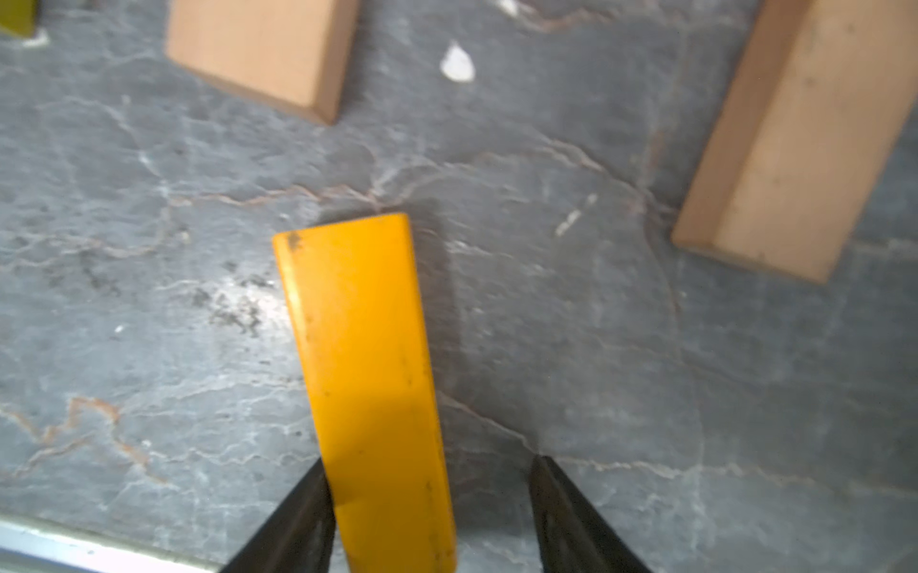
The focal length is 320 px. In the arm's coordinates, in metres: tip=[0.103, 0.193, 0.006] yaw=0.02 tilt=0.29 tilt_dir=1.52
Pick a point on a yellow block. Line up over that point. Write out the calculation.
Yellow block: at (393, 486)
Where the gripper would land: (444, 469)
Error right in the image ~ -0.013 m
Error up in the image ~ 0.007 m (measured parallel to the ground, though from here the point appears below the landing spot)
Image right, in the arm's axes = (cos(yaw), sin(yaw)) = (cos(0.02), sin(0.02)) = (1.000, 0.020)
Image up, in the arm's axes = (-sin(yaw), cos(yaw)) = (-0.020, 1.000)
Move = error right * image right + error up * image up = -0.013 * (1.000, 0.020) + 0.007 * (-0.020, 1.000) = (-0.013, 0.007) m
Target = tip + move = (0.103, 0.193) + (-0.013, 0.007) = (0.090, 0.200) m
Length of the move = sqrt((-0.013)**2 + 0.007**2) = 0.015 m
Lined up already (within 0.02 m)? 0.015 < 0.02, so yes
